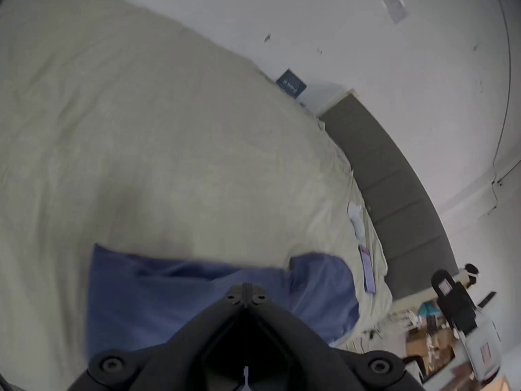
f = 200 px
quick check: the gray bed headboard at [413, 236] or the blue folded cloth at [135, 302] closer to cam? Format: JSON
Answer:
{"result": "blue folded cloth"}
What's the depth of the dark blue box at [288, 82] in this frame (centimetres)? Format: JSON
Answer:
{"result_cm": 102.5}
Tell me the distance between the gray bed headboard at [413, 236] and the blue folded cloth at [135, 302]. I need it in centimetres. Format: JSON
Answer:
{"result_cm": 81.8}
